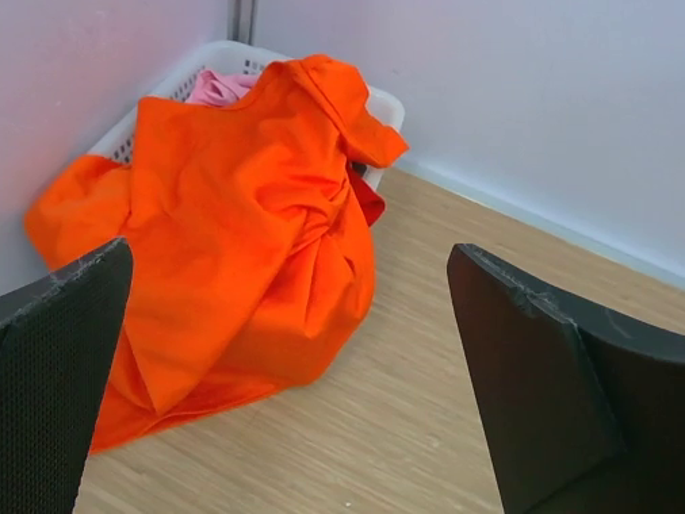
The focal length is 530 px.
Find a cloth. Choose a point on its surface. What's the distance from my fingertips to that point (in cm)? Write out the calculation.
Where the fingertips would meet: pixel (295, 257), depth ≈ 14.9 cm
Cloth: pixel (234, 208), depth ≈ 44.1 cm
Forward = object depth - fingertip depth = 44.1 - 14.9 = 29.2 cm
Right of the fingertips ≈ -5.6 cm
Down from the fingertips ≈ -0.5 cm
Distance = sqrt(forward^2 + right^2 + down^2) = sqrt(29.2^2 + (-5.6)^2 + (-0.5)^2) = 29.7 cm
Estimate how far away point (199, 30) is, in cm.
63.5
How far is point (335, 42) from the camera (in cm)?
66.2
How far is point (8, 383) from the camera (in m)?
0.086
